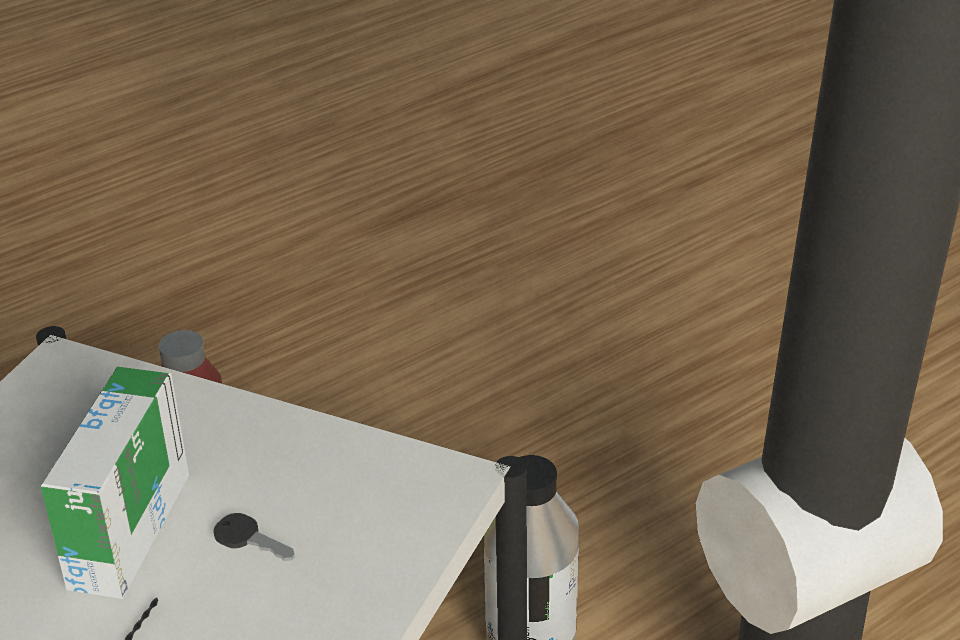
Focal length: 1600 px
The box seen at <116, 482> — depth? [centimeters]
73.9
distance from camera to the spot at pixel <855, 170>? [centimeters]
67.1
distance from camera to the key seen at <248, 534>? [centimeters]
79.2
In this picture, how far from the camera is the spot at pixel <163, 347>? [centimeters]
108.4
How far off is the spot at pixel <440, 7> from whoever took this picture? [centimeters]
174.5
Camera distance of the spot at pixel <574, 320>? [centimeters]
128.8
